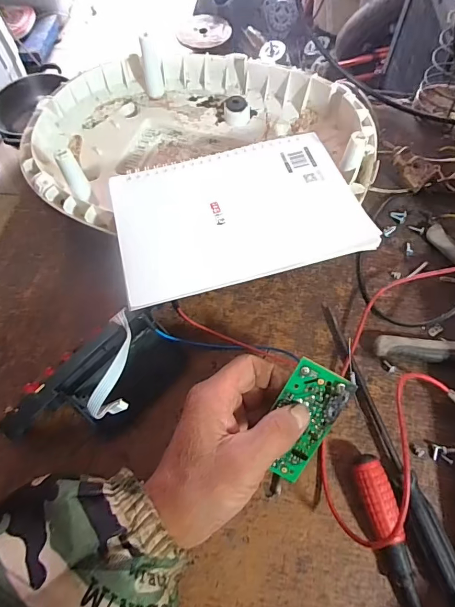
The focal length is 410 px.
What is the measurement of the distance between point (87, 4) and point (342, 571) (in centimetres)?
267.0

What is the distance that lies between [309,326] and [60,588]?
10.31 inches

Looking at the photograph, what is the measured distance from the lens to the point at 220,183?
0.36 meters

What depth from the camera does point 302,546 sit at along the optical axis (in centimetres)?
29.7

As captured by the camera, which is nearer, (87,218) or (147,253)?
(147,253)

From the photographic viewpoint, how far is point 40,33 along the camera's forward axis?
1.83 metres

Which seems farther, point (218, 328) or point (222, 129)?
point (222, 129)

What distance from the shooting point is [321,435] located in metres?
0.29

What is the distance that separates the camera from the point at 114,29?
6.828ft

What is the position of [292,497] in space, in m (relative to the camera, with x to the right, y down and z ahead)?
(0.050, 0.149, 0.311)

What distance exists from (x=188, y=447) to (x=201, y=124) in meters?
0.36

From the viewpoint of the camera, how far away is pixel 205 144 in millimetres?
461

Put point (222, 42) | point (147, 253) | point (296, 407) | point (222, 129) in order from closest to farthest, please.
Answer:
point (296, 407)
point (147, 253)
point (222, 129)
point (222, 42)

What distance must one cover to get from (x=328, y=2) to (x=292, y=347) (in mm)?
1778

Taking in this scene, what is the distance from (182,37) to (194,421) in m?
1.84

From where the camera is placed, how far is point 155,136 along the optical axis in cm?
46.8

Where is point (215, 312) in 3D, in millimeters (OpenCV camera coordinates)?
(-11, 8, 380)

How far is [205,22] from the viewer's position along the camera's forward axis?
1.75 metres

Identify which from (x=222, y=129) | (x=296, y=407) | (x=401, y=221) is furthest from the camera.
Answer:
(x=222, y=129)

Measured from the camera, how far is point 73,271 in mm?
405

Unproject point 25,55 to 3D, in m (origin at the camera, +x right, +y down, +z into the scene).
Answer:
(-0.878, -1.078, 1.765)

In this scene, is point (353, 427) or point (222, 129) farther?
point (222, 129)

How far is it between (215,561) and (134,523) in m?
0.09
